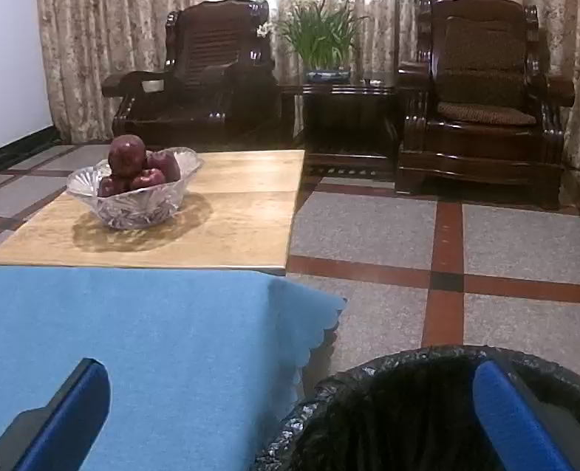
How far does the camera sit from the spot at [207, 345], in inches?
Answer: It's 19.4 in away.
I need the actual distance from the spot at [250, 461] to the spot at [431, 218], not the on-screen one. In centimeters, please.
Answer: I'd say 166.1 cm.
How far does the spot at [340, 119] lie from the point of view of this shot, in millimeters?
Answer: 2351 mm, roughly.
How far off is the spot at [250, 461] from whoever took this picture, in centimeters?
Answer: Close to 36.2 cm.
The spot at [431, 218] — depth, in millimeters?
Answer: That's 1873 mm.
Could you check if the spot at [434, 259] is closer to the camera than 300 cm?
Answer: Yes.
